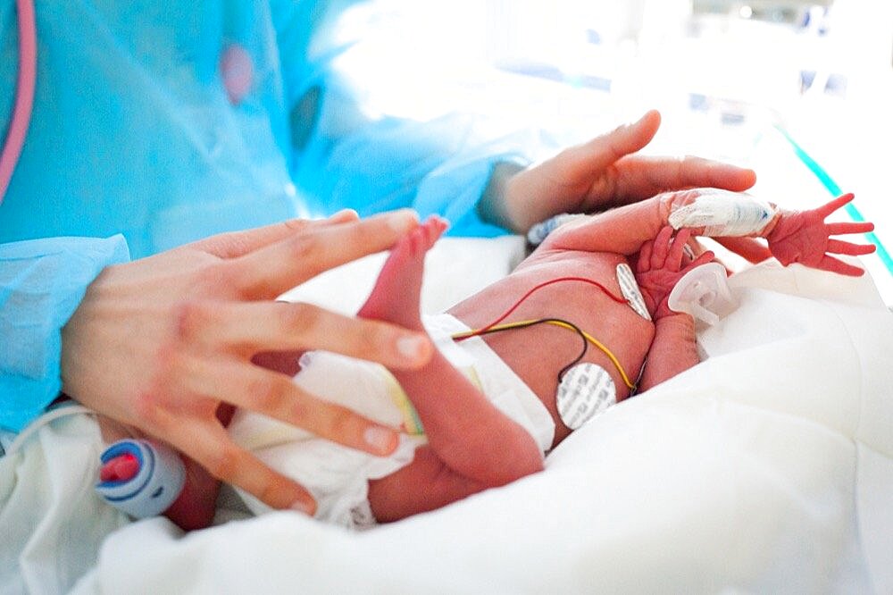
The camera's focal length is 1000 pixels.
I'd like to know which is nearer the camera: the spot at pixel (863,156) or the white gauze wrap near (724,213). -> the white gauze wrap near (724,213)
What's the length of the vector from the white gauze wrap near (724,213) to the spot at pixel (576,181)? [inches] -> 3.9 in
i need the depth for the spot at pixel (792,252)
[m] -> 0.540 m
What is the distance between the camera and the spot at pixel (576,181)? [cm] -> 58.8 cm
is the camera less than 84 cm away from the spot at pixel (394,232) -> yep
